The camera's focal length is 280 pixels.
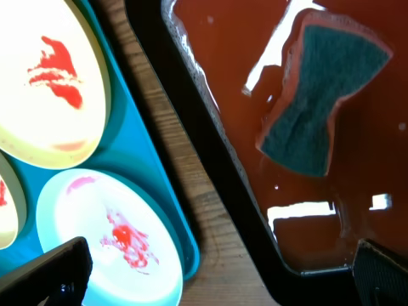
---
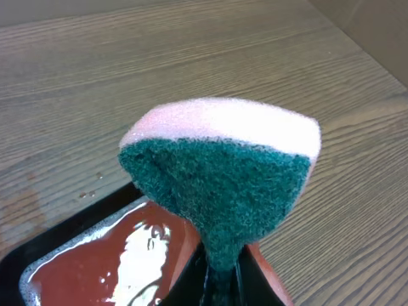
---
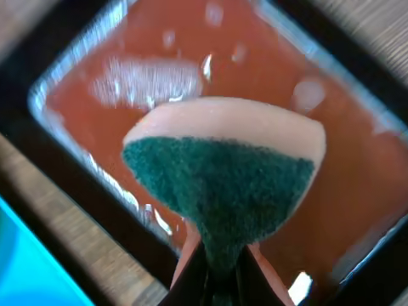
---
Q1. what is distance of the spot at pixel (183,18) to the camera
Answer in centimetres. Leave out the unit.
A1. 20

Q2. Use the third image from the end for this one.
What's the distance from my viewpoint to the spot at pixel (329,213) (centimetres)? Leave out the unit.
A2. 21

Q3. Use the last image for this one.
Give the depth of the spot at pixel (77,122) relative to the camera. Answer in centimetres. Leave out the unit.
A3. 20

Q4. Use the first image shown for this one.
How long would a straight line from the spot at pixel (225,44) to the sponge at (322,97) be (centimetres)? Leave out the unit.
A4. 8

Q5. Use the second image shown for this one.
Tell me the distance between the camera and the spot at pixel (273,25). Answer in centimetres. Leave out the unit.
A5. 54

